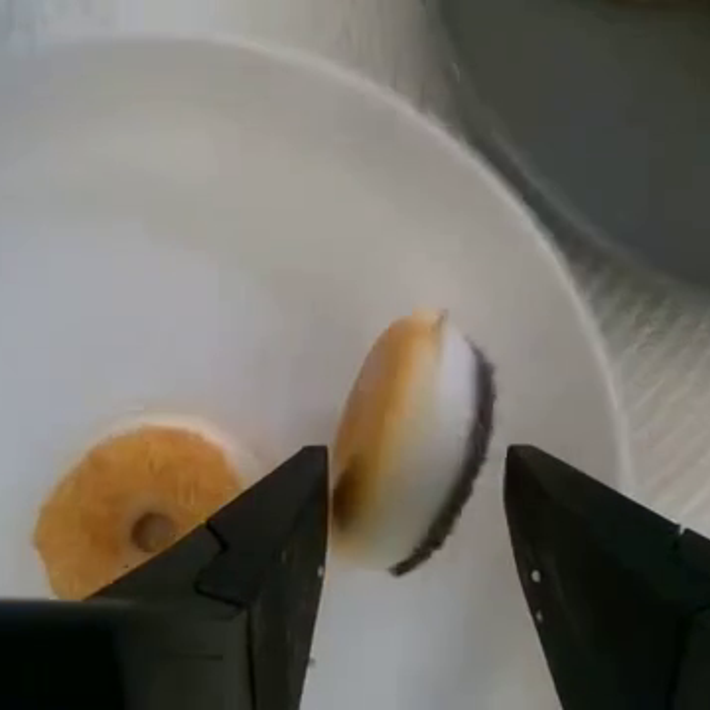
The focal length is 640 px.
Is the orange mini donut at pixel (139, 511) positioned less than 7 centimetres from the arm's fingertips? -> yes
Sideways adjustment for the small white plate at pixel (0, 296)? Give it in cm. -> left: 8.4 centimetres
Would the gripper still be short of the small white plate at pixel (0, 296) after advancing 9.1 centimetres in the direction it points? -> no
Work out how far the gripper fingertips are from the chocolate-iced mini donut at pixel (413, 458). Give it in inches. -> 0.5 inches
